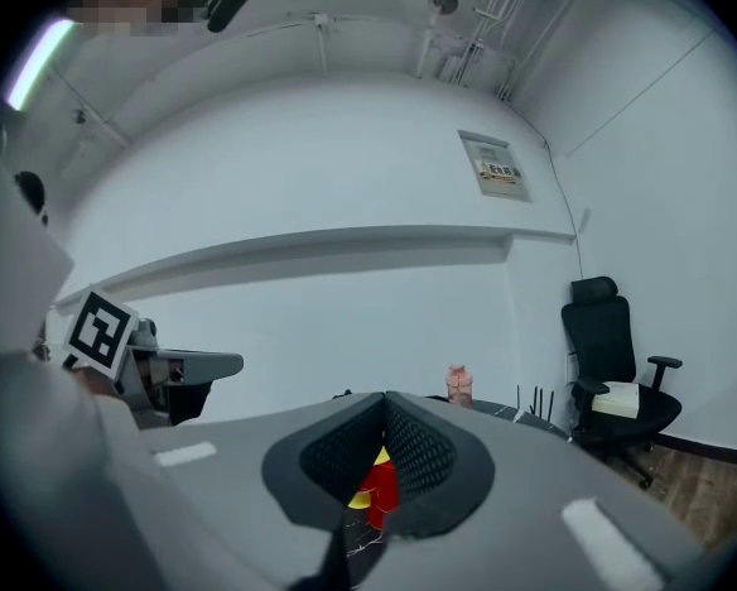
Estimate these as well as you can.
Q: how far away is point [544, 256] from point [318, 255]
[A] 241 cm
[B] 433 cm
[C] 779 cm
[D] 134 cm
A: [D] 134 cm
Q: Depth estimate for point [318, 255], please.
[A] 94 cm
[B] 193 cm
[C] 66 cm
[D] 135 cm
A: [A] 94 cm
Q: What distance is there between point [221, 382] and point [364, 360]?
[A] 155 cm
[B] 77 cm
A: [B] 77 cm
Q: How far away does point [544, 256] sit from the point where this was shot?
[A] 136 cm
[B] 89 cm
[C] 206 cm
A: [B] 89 cm
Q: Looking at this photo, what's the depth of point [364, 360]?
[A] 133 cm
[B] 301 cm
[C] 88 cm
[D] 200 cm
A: [C] 88 cm
